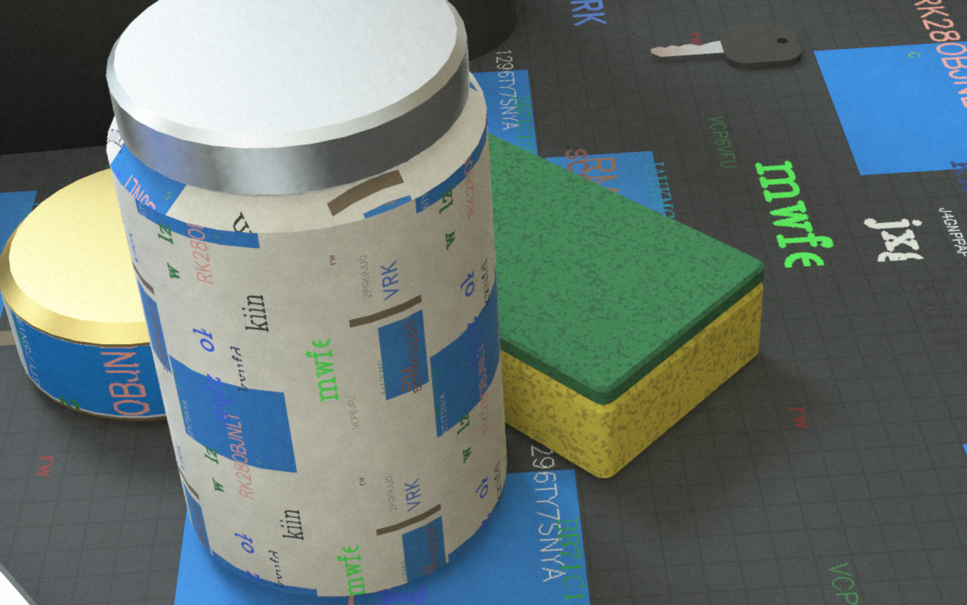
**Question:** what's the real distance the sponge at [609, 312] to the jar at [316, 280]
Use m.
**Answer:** 0.117

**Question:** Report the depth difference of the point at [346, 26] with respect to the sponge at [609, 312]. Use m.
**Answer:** -0.081

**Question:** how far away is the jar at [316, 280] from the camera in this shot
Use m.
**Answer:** 0.344

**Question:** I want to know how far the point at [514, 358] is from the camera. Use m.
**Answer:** 0.438

